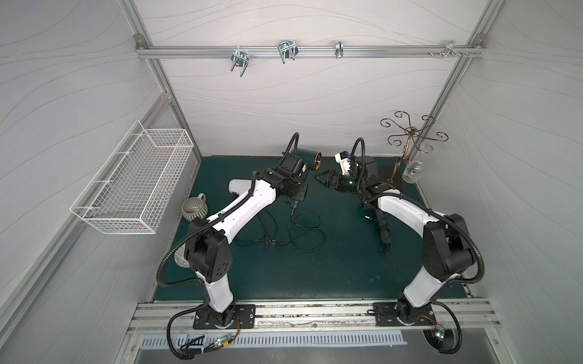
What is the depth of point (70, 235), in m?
0.521
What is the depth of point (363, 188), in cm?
70.7
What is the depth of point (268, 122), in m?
1.096
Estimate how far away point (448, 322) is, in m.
0.747
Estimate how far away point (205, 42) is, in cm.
82.4
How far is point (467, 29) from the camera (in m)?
0.806
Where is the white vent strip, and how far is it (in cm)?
(180, 340), 71.2 cm
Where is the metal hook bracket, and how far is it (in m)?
(237, 56), 0.796 m
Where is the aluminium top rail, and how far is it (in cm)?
(143, 52), 79.1 cm
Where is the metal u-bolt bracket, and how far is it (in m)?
(288, 49), 0.790 m
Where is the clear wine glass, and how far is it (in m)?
(412, 170), 0.874 m
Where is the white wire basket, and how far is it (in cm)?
(134, 191), 70.1 cm
